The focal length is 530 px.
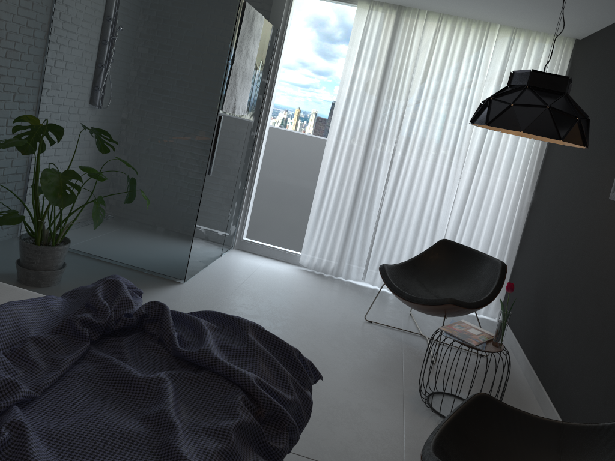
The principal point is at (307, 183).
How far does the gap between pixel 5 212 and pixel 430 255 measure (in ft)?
9.96

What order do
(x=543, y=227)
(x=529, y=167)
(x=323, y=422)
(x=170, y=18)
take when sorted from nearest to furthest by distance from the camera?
(x=323, y=422)
(x=170, y=18)
(x=543, y=227)
(x=529, y=167)

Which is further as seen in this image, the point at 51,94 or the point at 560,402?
the point at 51,94

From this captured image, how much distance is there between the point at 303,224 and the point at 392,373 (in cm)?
204

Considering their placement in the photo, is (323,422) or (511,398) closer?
(323,422)

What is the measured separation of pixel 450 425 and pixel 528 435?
33 centimetres

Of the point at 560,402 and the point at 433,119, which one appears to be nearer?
the point at 560,402

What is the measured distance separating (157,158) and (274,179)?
1408 millimetres

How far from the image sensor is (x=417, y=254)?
15.7ft

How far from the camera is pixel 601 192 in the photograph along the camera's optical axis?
3.14 metres

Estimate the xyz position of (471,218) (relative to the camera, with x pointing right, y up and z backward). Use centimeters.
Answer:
(145, -31, -468)

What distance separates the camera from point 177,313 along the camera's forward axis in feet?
6.61

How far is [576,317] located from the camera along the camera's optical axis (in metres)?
3.06

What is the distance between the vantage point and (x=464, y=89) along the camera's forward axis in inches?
181

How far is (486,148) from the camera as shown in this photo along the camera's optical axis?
15.0ft

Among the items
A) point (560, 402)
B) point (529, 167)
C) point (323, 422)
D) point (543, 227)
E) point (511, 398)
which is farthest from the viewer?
point (529, 167)

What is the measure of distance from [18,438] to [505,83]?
14.0ft

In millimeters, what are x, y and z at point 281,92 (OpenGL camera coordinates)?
(-244, 846, -4961)

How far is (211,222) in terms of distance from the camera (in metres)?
4.24

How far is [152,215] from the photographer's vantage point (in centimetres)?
395

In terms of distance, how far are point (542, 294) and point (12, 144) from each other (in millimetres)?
3534

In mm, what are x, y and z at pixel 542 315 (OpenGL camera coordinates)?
(1605, -903, -3621)

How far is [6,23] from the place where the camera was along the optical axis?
11.6 ft
